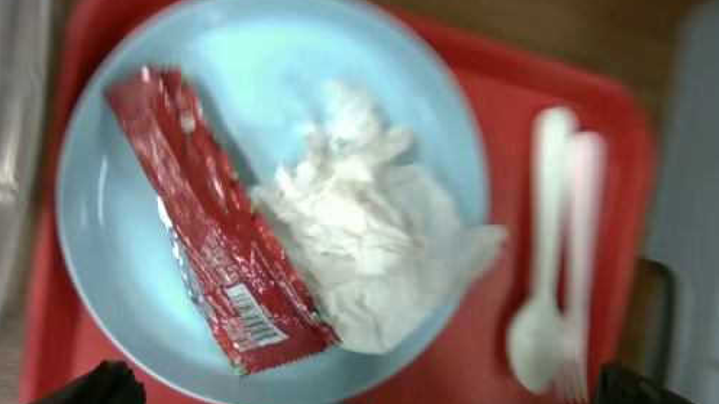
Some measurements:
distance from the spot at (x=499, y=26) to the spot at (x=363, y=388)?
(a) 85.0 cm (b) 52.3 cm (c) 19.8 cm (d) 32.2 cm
c
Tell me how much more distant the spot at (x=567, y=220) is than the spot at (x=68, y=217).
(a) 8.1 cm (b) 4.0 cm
a
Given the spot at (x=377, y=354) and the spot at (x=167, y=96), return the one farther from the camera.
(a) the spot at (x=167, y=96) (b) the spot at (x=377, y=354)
b
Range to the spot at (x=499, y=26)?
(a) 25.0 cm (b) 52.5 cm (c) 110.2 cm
a
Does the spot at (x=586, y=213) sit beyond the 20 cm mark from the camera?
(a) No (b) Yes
b
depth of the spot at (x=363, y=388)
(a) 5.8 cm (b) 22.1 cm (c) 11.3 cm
b
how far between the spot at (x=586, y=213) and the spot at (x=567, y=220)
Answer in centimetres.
1.2 cm.
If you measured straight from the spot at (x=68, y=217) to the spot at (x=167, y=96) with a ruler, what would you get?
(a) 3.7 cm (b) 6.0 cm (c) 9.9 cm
b
